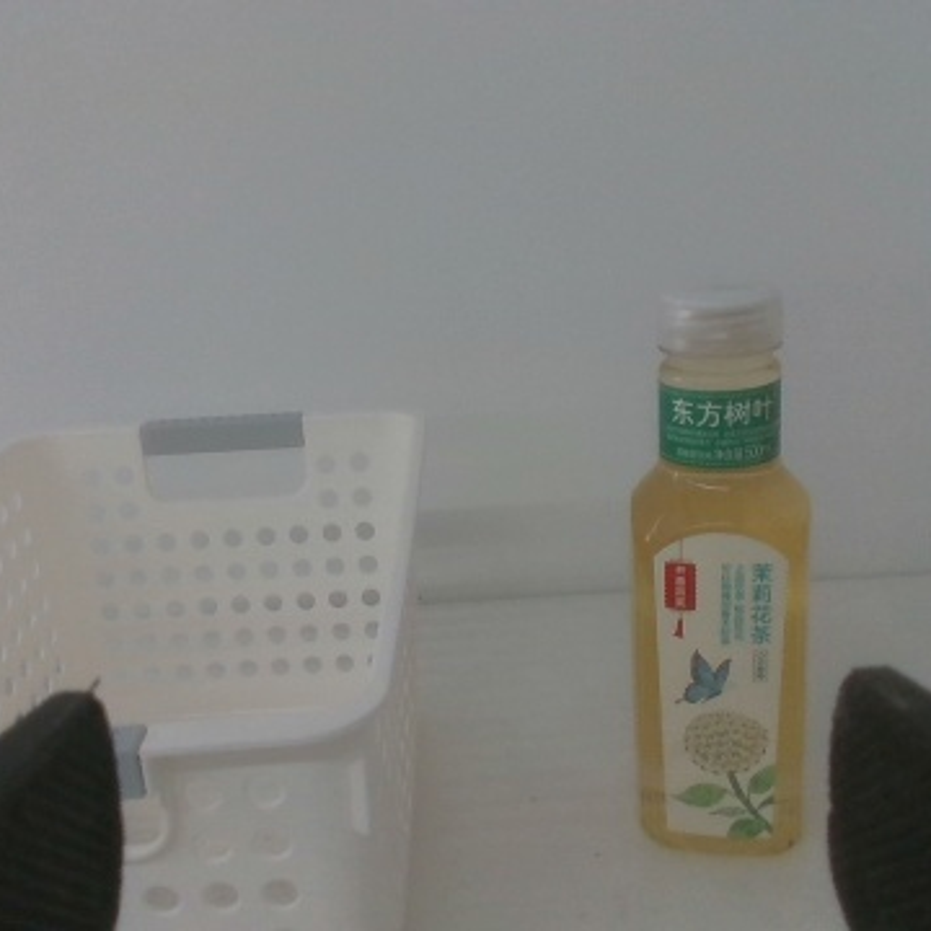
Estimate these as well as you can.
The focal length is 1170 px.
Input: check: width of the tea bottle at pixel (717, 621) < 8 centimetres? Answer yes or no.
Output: yes
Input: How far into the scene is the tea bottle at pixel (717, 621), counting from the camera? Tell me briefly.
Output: Estimated at 39.0 centimetres.
